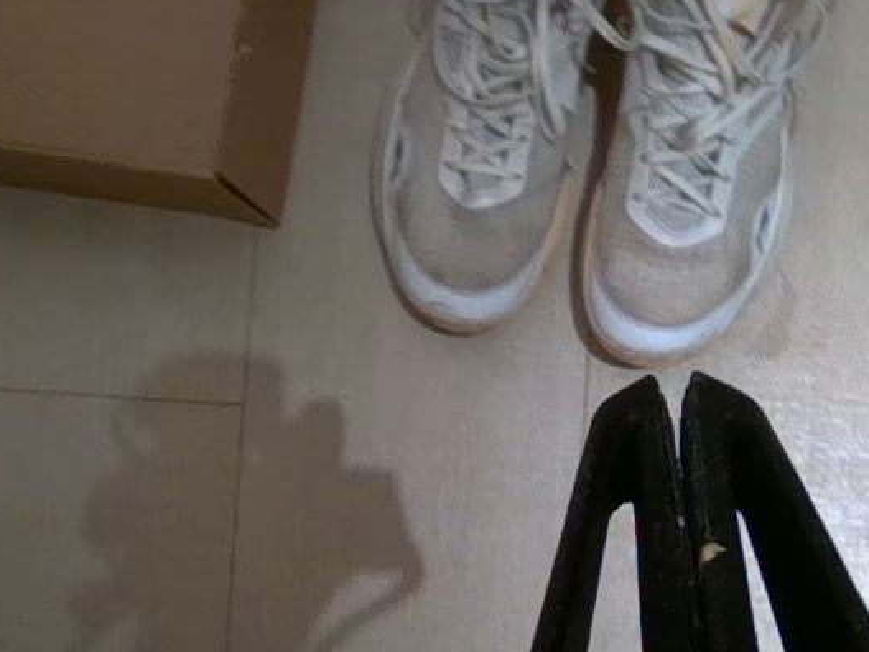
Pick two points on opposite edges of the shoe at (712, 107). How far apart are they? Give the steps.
Real size: about 9.6 cm
Endpoints: (620, 96), (790, 118)
Size in the image = sqrt((790 - 620)^2 + (118 - 96)^2) = 171 px
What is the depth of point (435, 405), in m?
0.641
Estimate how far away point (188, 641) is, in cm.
63.6
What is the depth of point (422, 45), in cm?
60.1
